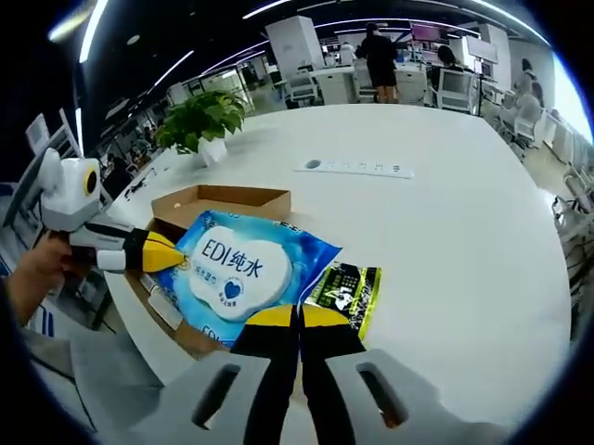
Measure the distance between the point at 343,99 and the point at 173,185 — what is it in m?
2.80

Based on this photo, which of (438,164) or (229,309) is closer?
(229,309)

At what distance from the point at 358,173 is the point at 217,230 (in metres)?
0.34

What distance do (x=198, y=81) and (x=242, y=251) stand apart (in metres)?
7.41

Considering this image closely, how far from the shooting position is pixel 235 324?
0.12 metres

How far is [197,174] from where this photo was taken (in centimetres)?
70.0

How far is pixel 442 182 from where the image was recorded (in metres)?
0.33

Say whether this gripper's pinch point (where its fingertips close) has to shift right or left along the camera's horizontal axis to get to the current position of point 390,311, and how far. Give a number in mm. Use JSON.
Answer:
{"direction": "right", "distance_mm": 110}

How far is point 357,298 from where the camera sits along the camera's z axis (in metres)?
0.24

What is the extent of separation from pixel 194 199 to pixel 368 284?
0.47 m

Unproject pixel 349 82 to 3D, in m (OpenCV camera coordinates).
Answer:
(0.815, -2.147, 2.428)

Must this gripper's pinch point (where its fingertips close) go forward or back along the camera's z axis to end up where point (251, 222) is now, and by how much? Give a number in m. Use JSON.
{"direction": "forward", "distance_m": 0.046}

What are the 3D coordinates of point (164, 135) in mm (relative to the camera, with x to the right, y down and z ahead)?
(-494, -311, 557)

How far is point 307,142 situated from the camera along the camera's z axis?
1.983 ft

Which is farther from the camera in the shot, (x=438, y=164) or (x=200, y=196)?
(x=200, y=196)

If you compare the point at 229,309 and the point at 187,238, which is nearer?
the point at 229,309

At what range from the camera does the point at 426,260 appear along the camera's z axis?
24.2 cm

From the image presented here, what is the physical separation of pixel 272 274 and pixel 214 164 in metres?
0.70

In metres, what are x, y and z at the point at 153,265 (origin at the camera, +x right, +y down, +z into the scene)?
(-0.141, 0.046, 0.150)

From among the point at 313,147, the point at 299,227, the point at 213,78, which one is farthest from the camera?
the point at 213,78

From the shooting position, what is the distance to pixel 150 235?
0.17 m

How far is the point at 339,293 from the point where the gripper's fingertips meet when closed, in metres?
0.14

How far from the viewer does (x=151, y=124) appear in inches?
178.02

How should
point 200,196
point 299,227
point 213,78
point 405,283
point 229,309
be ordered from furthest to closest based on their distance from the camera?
point 213,78 → point 200,196 → point 299,227 → point 405,283 → point 229,309

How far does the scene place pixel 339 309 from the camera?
0.24 m

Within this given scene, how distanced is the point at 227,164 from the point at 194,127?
0.19 metres

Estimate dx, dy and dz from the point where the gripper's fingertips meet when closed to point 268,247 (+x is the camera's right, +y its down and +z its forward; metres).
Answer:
(-0.034, -0.033, 0.025)
